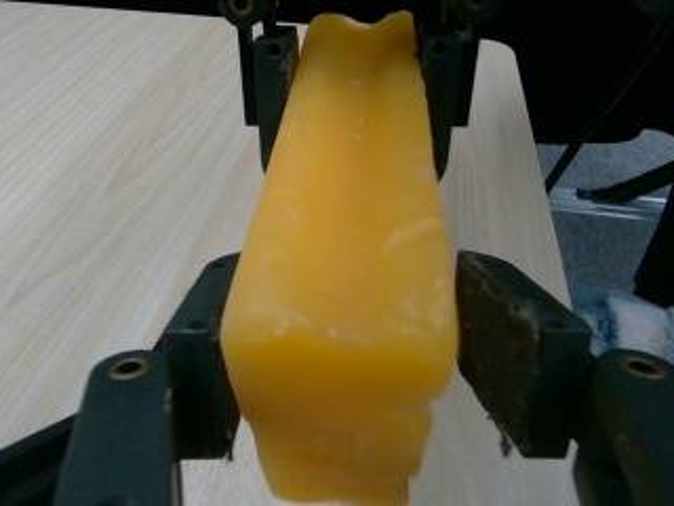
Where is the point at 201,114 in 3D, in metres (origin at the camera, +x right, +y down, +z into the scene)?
(-0.111, -0.112, 0.365)

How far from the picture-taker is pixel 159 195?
0.294 meters

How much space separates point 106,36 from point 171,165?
0.235 m

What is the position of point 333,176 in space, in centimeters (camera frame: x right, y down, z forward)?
(-0.1, -1.4, 8.3)

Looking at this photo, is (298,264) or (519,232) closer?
(298,264)

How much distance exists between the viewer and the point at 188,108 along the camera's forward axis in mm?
370

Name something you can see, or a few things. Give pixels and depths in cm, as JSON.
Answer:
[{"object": "block", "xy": [346, 275], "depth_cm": 6.9}]

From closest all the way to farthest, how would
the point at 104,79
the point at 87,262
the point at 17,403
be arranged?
the point at 17,403 < the point at 87,262 < the point at 104,79

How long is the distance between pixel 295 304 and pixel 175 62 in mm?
430

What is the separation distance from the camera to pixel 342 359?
6.6 centimetres

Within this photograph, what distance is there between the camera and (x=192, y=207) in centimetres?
28.8

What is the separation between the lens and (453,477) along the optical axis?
18.3 centimetres

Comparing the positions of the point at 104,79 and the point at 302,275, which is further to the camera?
the point at 104,79

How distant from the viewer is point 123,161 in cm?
31.6

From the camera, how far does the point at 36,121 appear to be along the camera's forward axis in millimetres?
337

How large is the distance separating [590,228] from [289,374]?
1.079 meters

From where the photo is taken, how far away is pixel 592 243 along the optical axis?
3.147 ft

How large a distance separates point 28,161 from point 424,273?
1.093 feet
